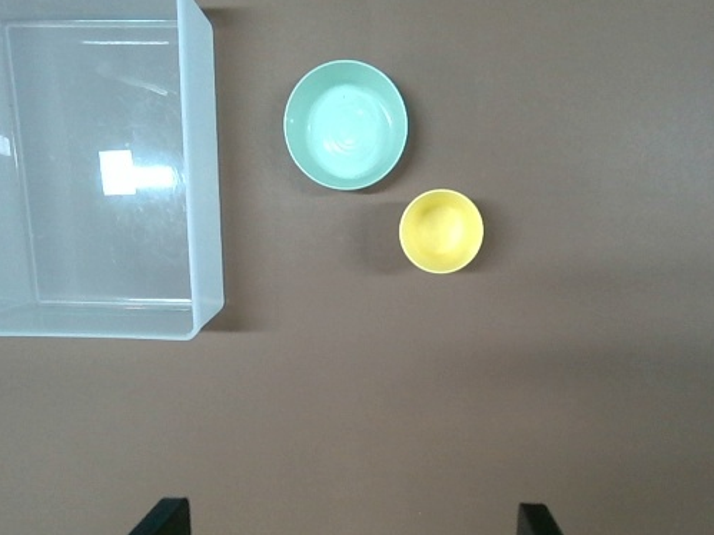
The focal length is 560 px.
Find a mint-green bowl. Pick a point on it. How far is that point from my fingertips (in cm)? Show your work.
Where the fingertips would meet: pixel (356, 533), depth ≈ 16.4 cm
Mint-green bowl: pixel (346, 120), depth ≈ 57.2 cm
Forward = object depth - fingertip depth = 57.2 - 16.4 = 40.8 cm
Right of the fingertips ≈ -3.5 cm
Down from the fingertips ≈ -27.2 cm
Distance = √(forward² + right² + down²) = √(40.8² + (-3.5)² + (-27.2)²) = 49.2 cm
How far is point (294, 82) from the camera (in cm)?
56.8
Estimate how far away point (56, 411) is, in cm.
64.7
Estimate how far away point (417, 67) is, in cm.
56.1
